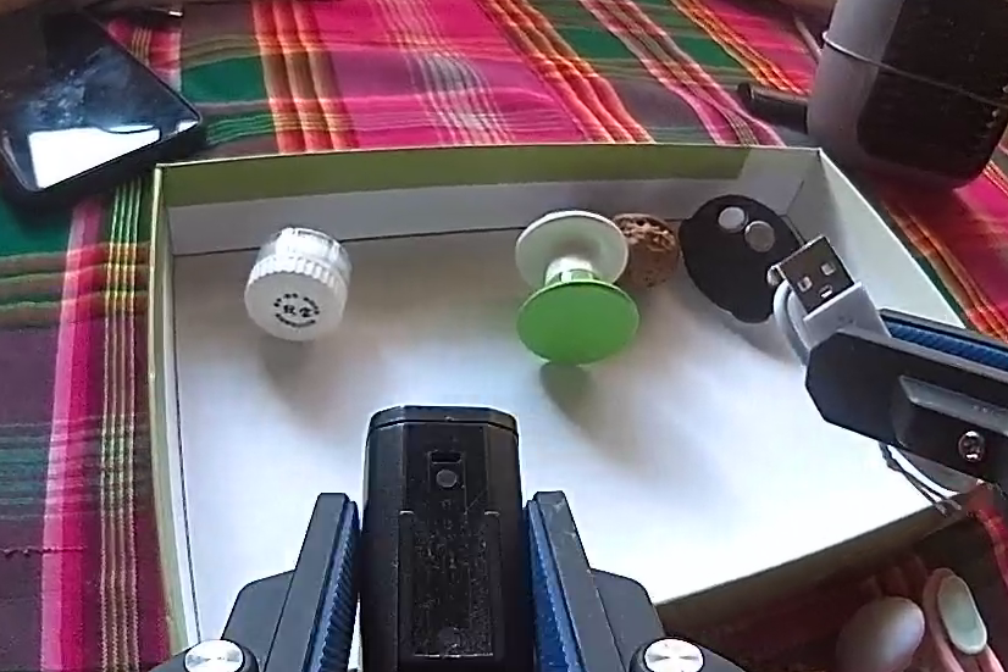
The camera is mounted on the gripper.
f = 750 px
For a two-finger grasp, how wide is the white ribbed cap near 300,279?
2.6 centimetres
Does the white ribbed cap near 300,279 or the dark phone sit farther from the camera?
the dark phone
